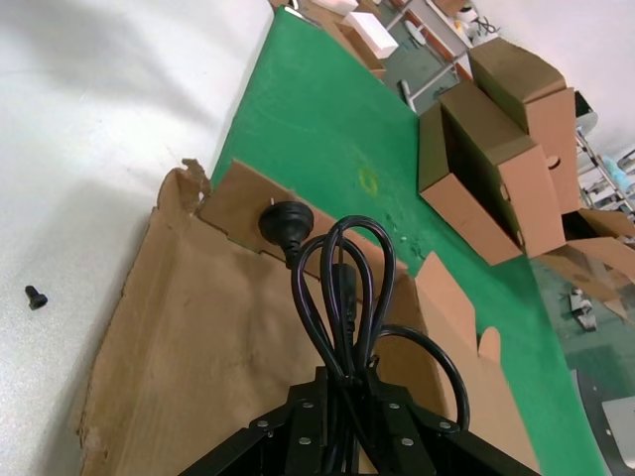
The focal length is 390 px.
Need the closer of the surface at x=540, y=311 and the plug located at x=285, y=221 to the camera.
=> plug located at x=285, y=221
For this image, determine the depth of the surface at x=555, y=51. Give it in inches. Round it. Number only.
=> 163
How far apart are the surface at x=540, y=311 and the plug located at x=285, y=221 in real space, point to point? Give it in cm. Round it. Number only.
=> 56
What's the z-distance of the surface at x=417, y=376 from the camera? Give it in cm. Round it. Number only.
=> 29
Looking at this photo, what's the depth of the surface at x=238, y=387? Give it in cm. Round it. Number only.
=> 24
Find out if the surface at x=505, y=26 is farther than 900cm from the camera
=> Nope
